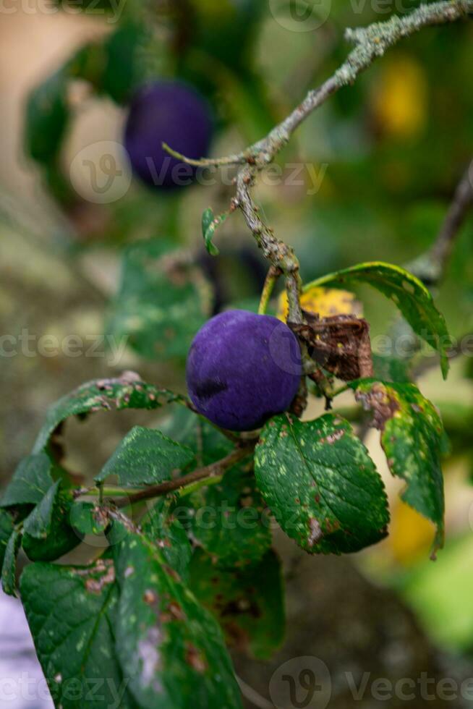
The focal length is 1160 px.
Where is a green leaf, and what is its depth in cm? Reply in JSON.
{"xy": [409, 444], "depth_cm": 34.8}
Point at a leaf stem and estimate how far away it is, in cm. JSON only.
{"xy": [189, 477], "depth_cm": 38.6}
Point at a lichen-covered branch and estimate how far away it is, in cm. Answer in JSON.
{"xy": [270, 241], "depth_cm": 36.5}
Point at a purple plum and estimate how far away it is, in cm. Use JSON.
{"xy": [243, 370], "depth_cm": 36.9}
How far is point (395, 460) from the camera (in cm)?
34.4
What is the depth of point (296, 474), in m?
0.36
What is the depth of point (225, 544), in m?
0.40
